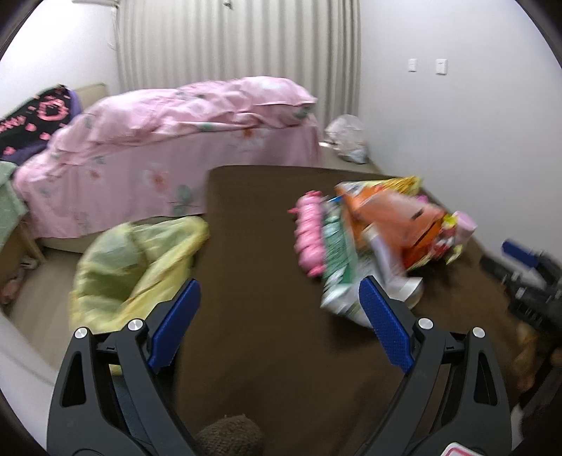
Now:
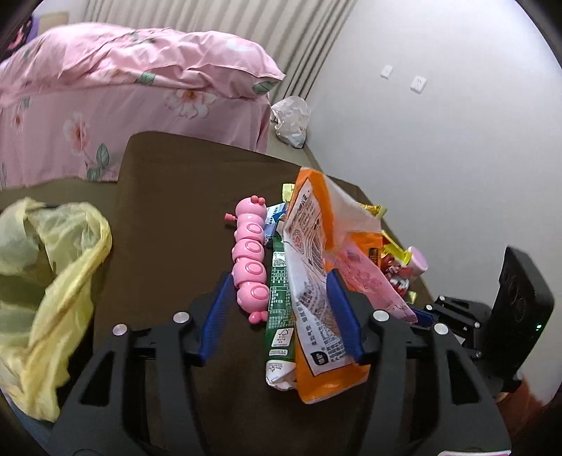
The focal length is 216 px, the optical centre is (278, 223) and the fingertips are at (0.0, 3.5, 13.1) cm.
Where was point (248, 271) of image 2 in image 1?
[309, 240]
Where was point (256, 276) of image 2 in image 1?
[315, 241]
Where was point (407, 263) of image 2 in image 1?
[454, 225]
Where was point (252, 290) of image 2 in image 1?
[312, 251]
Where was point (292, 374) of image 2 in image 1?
[348, 294]
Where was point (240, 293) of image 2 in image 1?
[304, 254]
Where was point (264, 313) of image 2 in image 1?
[322, 266]
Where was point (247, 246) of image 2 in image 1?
[307, 224]
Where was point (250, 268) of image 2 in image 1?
[310, 237]
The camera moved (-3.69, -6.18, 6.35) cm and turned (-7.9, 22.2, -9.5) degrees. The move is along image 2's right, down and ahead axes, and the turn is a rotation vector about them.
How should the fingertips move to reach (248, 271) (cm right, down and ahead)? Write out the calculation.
Same point in image 1: (309, 240)
Lens distortion: small
Corrected for the turn = (309, 240) rotated by (7.9, -22.2, 9.5) degrees = (223, 208)
Shift in y = 208 − 271 = -63 px
Pixels from centre = 208 − 223 = -15 px
Depth = (focal length × move down − pixels from centre × move ahead) ÷ shift = (216 × (-6.18) − (-15) × 6.35) ÷ (-63) = (-1334.88 − (-95.25)) ÷ (-63) = -1239.63 ÷ (-63) = 19.7 cm
Right of the camera = (x − centre x) × depth ÷ focal length = (248 − 278) × 19.7 ÷ 216 = -2.7 cm
Down from the camera = (y − centre y) × depth ÷ focal length = (271 − 223) × 19.7 ÷ 216 = 4.4 cm
Offset = (right, down, depth) − fingertips = (-2.7, 4.4, 19.7) − (0.0, 3.5, 13.1) = (-2.7, 0.9, 6.6) cm
Would closing now pinch that exact spot? no
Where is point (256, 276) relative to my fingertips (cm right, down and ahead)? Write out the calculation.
Same point in image 1: (315, 241)
Lens distortion: small
Corrected for the turn = (315, 241) rotated by (7.9, -22.2, 9.5) degrees = (229, 210)
Shift in y = 210 − 276 = -66 px
Pixels from centre = 210 − 223 = -13 px
Depth = (focal length × move down − pixels from centre × move ahead) ÷ shift = (216 × (-6.18) − (-13) × 6.35) ÷ (-66) = (-1334.88 − (-82.55)) ÷ (-66) = -1252.33 ÷ (-66) = 19.0 cm
Right of the camera = (x − centre x) × depth ÷ focal length = (256 − 278) × 19.0 ÷ 216 = -1.9 cm
Down from the camera = (y − centre y) × depth ÷ focal length = (276 − 223) × 19.0 ÷ 216 = 4.7 cm
Offset = (right, down, depth) − fingertips = (-1.9, 4.7, 19.0) − (0.0, 3.5, 13.1) = (-1.9, 1.2, 5.9) cm
Would closing now pinch that exact spot? no
